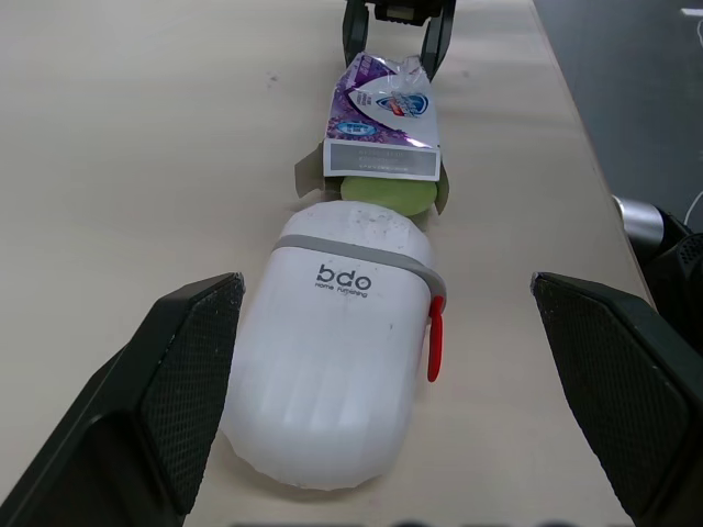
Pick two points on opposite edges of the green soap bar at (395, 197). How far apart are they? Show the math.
Physical size ≈ 4.6 cm
Endpoints: (341, 194), (435, 200)
Apparent size = √((435 − 341)² + (200 − 194)²) = 94 px
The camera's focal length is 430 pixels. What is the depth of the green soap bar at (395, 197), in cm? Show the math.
Distance from the camera = focal length × physical size / apparent size = 430 × 4.6 / 94 = 21.0 cm
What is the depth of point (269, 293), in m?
0.148
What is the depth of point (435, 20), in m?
0.288
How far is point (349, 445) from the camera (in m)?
0.124
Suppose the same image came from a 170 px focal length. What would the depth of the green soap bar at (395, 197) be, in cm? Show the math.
Distance from the camera = focal length × physical size / apparent size = 170 × 4.6 / 94 = 8.3 cm
